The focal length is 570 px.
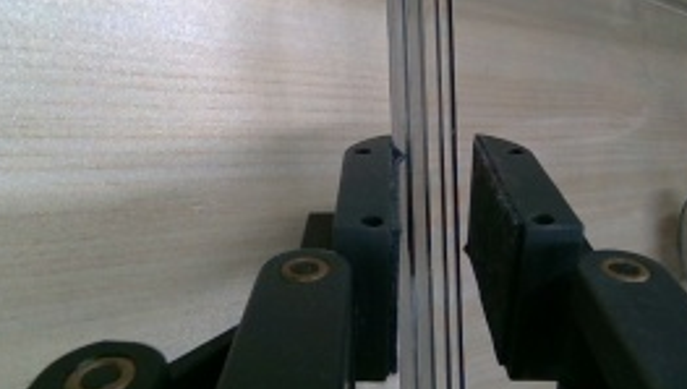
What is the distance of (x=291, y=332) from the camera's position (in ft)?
0.203

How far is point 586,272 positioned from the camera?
0.228 ft

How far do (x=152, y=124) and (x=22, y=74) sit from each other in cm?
2.0

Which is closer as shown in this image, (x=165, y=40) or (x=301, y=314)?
(x=301, y=314)

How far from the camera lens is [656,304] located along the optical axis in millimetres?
63

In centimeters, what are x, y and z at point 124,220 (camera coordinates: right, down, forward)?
(-3.6, 0.4, 9.7)

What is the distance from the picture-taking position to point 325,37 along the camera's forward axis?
0.123 m

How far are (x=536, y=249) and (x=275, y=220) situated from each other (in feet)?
0.174

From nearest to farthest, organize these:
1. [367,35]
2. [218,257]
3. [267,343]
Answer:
[267,343] → [218,257] → [367,35]

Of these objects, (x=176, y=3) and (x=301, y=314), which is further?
(x=176, y=3)

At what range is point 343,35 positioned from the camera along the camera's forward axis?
12.6 cm

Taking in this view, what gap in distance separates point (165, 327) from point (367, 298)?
0.127ft

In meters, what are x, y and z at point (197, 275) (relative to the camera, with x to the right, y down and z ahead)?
(-0.025, 0.014, 0.102)

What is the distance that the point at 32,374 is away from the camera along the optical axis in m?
0.088

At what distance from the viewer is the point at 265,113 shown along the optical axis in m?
0.113

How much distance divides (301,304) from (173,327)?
42 mm

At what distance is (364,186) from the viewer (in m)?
0.086

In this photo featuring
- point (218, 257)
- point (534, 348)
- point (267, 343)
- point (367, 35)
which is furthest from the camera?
point (367, 35)

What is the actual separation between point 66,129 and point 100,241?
0.019m

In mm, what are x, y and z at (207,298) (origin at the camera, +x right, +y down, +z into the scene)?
(-23, 18, 102)

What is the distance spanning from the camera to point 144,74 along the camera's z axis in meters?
0.102

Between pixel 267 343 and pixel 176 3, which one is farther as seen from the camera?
pixel 176 3

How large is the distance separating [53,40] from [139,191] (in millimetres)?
28
